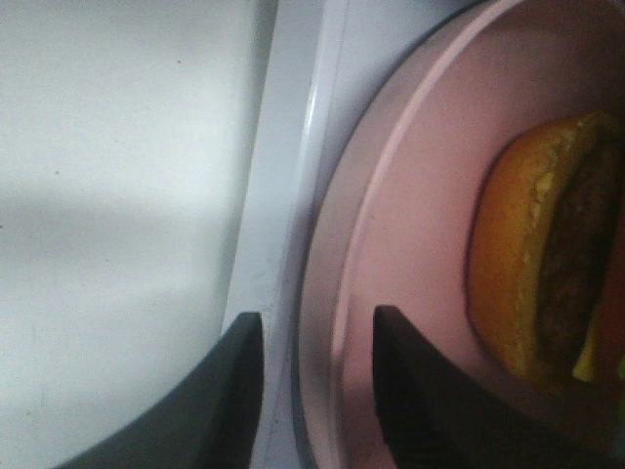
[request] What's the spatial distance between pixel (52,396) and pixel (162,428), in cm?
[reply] 10.2
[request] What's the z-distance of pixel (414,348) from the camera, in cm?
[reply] 9.5
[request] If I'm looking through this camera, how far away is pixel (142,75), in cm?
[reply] 15.1
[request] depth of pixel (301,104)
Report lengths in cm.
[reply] 14.1
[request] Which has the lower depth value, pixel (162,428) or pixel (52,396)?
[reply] pixel (162,428)
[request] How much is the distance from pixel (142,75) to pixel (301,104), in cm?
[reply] 5.1
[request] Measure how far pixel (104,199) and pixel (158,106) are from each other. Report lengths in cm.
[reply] 3.4
